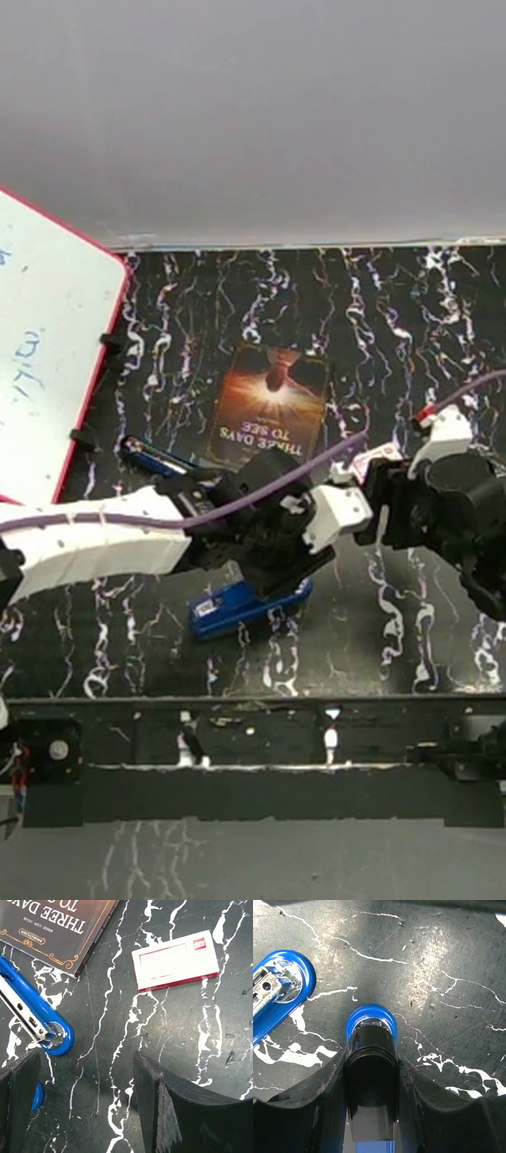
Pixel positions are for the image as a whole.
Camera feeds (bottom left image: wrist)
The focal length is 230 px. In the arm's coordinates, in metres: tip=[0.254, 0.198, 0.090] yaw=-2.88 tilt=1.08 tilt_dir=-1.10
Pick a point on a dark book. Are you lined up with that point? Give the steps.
Dark book: at (47, 921)
Where the gripper would land if it went straight down: (117, 1059)
Offset right in the picture ≈ -0.071 m
Offset up in the picture ≈ 0.153 m
Picture right, in the arm's axes = (cos(yaw), sin(yaw)) = (cos(-2.88), sin(-2.88)) = (-0.966, -0.259)
Picture up, in the arm's axes = (-sin(yaw), cos(yaw)) = (0.259, -0.966)
Move = offset right × picture right + offset up × picture up = -0.071 × (-0.966, -0.259) + 0.153 × (0.259, -0.966) = (0.108, -0.129) m
New position = tip + move = (0.254, 0.198) + (0.108, -0.129) = (0.362, 0.069) m
Distance to move = √(0.108² + (-0.129)²) = 0.168 m
Lined up (within 0.02 m)? 0.168 ≥ 0.02, so no
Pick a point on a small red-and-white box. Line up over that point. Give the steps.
Small red-and-white box: at (175, 960)
Where the gripper would land if it went straight down: (117, 1059)
Offset right in the picture ≈ 0.060 m
Offset up in the picture ≈ 0.084 m
Picture right, in the arm's axes = (cos(yaw), sin(yaw)) = (cos(-2.88), sin(-2.88)) = (-0.966, -0.259)
Picture up, in the arm's axes = (-sin(yaw), cos(yaw)) = (0.259, -0.966)
Move = offset right × picture right + offset up × picture up = 0.060 × (-0.966, -0.259) + 0.084 × (0.259, -0.966) = (-0.036, -0.097) m
New position = tip + move = (0.254, 0.198) + (-0.036, -0.097) = (0.218, 0.101) m
Distance to move = √((-0.036)² + (-0.097)²) = 0.103 m
Lined up already (within 0.02 m)? 0.103 ≥ 0.02, so no
